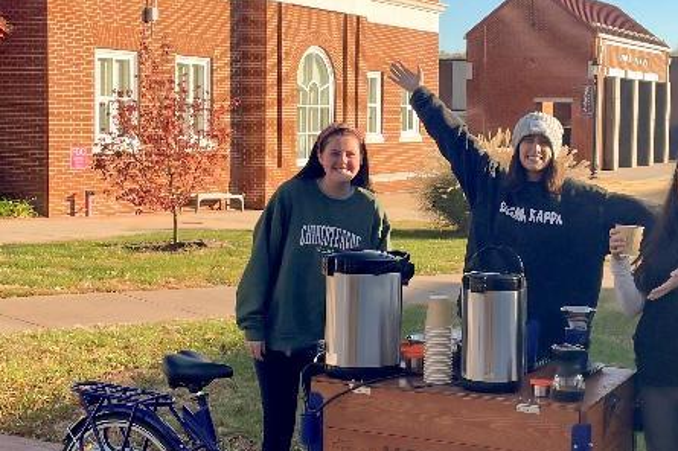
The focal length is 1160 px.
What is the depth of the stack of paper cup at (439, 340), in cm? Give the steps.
Edge pixels: (439, 294), (436, 385)
Real size ≈ 31.6 cm
Size in the image = √((439 - 436)² + (385 - 294)²) = 91 px
Depth = focal length × real size / size in the image = 1160 × 31.6 / 91 = 402.8 cm
